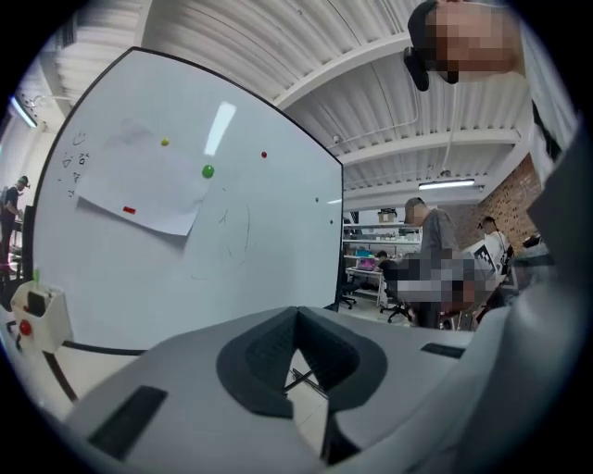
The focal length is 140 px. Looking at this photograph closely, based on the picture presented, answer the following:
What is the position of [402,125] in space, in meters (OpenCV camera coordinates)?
(1.650, -1.723, 1.528)

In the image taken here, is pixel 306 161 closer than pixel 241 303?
No

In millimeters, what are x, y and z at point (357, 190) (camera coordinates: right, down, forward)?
(2088, -1572, 4495)

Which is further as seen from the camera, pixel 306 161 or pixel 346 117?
pixel 346 117

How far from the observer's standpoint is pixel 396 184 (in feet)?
12.140

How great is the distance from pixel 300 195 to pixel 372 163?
329.1 cm

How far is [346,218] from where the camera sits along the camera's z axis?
16.811ft

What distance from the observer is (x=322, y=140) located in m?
2.302

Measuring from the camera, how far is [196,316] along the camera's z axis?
0.309 meters

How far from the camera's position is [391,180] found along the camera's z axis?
3622 millimetres

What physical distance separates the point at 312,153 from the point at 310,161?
0.201ft

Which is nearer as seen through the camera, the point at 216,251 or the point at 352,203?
the point at 216,251

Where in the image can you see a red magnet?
[130, 210]

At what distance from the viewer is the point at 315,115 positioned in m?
1.710

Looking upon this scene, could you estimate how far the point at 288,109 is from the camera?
64.24 inches

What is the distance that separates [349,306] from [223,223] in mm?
3323

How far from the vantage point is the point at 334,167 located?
0.823 meters

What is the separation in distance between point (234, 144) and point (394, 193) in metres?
5.012
